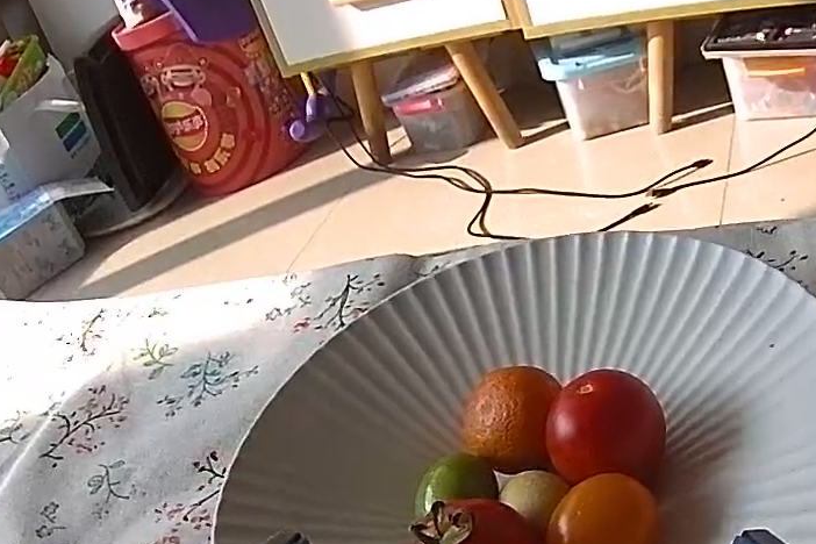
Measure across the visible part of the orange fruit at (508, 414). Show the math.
True size ≈ 3.5 cm
Edges: (500, 470), (516, 366)
Size in pixels = √((516 - 500)² + (470 - 366)²) = 105 px
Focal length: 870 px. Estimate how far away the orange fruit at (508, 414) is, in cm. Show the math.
Distance = focal length × true size / size in pixels = 870 × 3.5 / 105 = 29.0 cm
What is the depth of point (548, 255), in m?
0.338
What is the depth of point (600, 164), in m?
1.159
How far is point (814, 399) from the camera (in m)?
0.248
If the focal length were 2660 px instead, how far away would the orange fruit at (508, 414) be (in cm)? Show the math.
Distance = focal length × true size / size in pixels = 2660 × 3.5 / 105 = 88.7 cm
